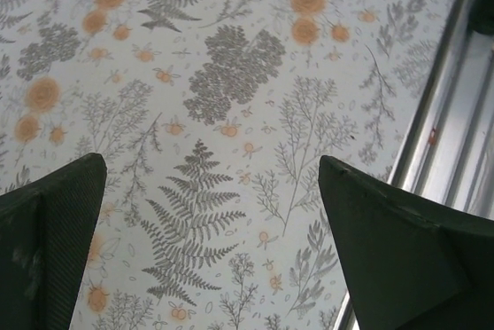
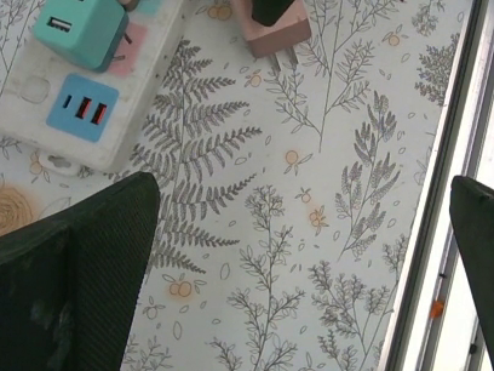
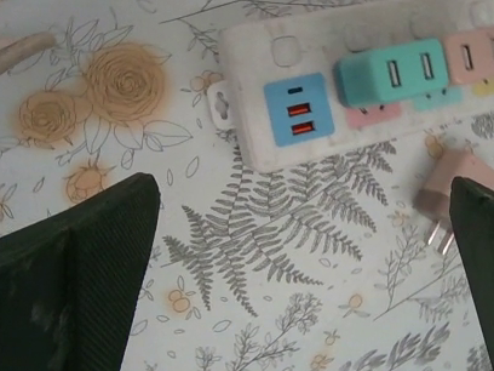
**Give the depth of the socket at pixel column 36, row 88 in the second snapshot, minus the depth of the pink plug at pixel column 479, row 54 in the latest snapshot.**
4.8 cm

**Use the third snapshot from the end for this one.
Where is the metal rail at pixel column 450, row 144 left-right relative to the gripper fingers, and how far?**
Right by 24.1 cm

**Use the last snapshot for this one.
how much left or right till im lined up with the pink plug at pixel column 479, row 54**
Right by 8.6 cm

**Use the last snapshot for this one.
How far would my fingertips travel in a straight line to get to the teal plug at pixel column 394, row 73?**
9.2 cm

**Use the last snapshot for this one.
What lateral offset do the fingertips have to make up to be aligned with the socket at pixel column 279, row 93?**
Left by 1.2 cm

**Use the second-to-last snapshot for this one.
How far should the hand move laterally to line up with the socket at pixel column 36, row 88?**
Left by 15.8 cm

